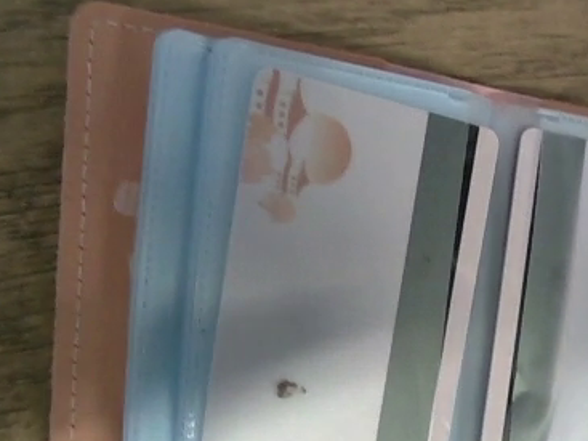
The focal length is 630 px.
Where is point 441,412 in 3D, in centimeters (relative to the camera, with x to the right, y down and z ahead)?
(3.2, 4.2, 13.1)

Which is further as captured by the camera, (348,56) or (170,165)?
(348,56)

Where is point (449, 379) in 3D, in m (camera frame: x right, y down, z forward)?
(0.034, 0.034, 0.131)

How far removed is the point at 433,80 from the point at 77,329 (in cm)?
8.8

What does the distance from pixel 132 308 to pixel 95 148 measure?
3.0 cm

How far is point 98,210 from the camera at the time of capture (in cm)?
12.2

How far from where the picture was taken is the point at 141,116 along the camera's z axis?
0.125 m

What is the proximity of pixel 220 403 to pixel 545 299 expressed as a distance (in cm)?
7.7

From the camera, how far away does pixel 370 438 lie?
12.6 cm

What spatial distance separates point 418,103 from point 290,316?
50mm

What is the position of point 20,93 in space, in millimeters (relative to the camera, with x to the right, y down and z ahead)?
(-47, -22, 120)

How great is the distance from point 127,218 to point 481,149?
0.073m

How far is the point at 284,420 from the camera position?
0.120 meters

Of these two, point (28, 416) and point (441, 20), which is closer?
point (28, 416)

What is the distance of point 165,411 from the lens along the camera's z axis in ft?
0.378

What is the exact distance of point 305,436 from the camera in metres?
0.121

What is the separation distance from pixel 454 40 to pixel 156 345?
9.1 cm

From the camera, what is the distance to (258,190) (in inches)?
4.61

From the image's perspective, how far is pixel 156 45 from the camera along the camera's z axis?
117 millimetres

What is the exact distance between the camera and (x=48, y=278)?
4.77 inches
